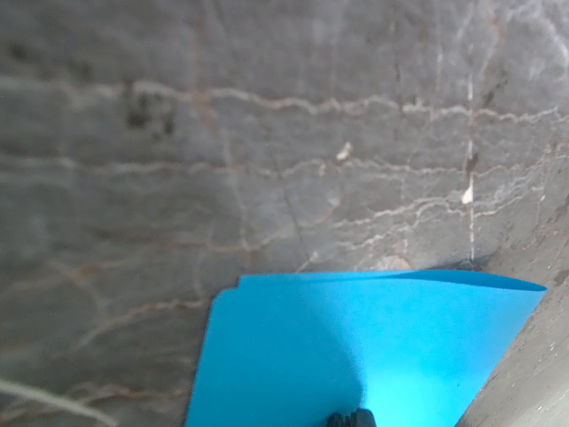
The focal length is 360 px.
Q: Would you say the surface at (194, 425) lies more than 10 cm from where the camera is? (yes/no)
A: no
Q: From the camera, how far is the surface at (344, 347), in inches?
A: about 3.0 in
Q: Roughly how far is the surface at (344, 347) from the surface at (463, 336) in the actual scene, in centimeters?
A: about 4.1 cm
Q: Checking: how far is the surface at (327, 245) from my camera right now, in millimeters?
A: about 63 mm
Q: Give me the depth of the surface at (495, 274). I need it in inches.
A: about 3.6 in
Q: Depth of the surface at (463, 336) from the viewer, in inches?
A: about 3.6 in
